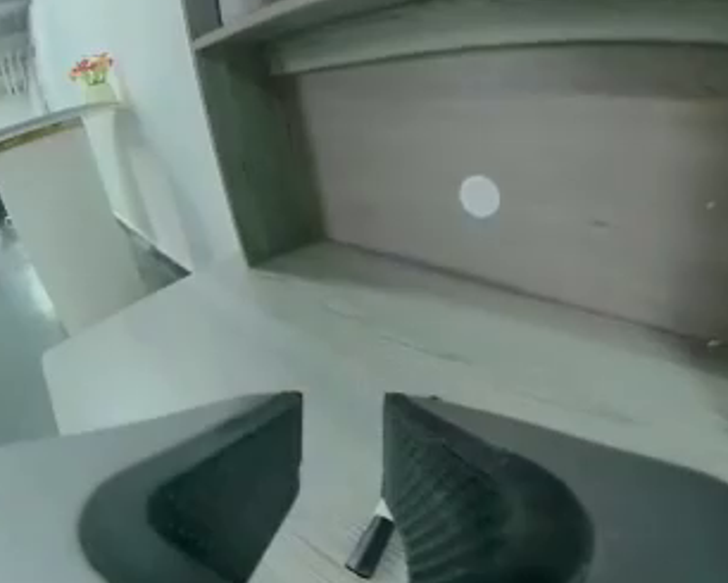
Relative to the camera, point (210, 510) sits at a depth of 7 centimeters.
Along the camera's viewing axis, point (346, 44) is 36 centimeters out.
The range from the camera to point (350, 117) is 43 centimeters.
Point (472, 279) lies at roughly 45 centimeters from the camera.
The estimated distance from point (546, 419) to point (350, 117) is 40 centimeters.
